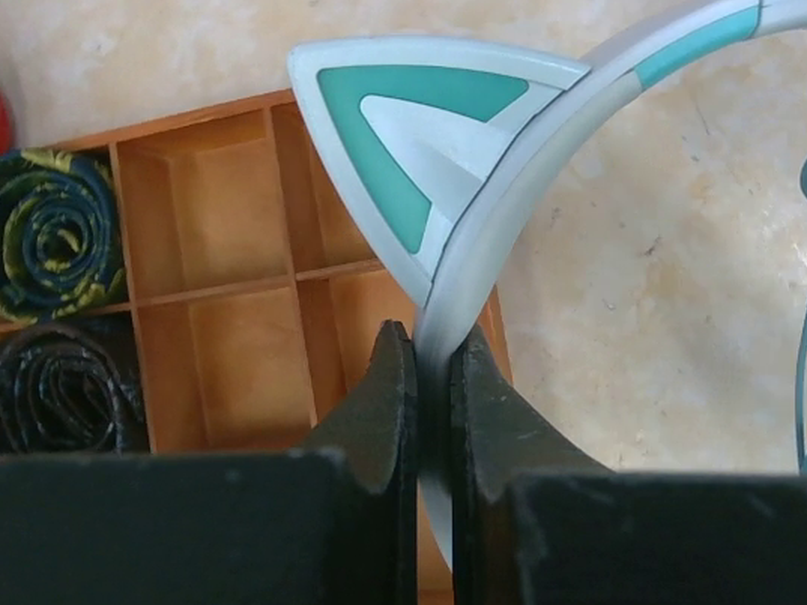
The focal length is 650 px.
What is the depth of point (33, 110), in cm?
38.7
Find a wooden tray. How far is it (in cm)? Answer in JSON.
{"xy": [281, 356], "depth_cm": 34.8}
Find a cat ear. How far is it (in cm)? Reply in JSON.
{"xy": [418, 104], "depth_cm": 11.2}
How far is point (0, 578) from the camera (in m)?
0.031
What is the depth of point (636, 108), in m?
0.325
